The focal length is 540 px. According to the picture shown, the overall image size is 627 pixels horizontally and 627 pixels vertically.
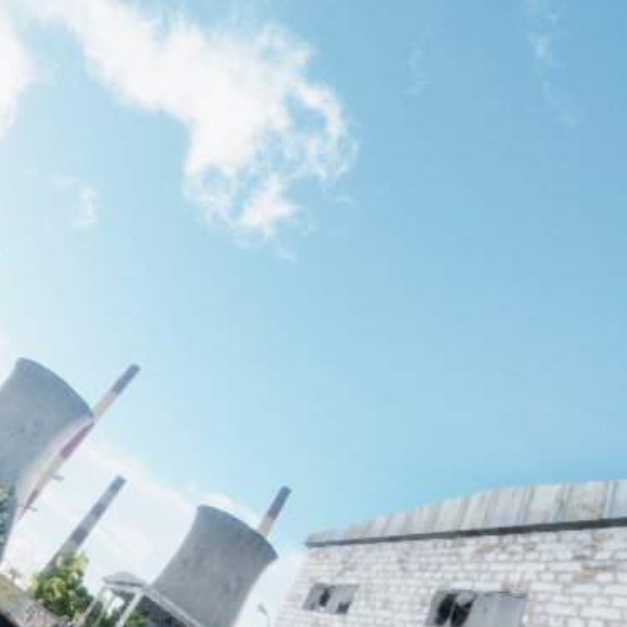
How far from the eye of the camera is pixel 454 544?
15.5m

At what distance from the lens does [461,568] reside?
1461 cm

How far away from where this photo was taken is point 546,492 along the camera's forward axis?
14.0 meters

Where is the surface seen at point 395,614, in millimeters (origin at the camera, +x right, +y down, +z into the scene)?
(2149, 8430, 15181)

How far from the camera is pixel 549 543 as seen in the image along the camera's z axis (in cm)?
1314

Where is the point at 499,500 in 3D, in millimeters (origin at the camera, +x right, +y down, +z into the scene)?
(4696, 5001, 14978)

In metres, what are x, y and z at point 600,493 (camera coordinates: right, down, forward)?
(6.05, 3.99, 12.73)

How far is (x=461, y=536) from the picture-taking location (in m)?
15.4

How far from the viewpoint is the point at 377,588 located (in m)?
16.6

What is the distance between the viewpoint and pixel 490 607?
18684 mm

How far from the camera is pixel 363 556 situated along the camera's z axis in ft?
60.4

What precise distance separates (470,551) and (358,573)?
15.4 feet

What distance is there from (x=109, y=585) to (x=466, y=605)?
34.1 meters

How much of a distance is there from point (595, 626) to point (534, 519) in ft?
9.40

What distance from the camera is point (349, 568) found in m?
18.5

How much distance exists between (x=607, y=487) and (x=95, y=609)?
58629mm
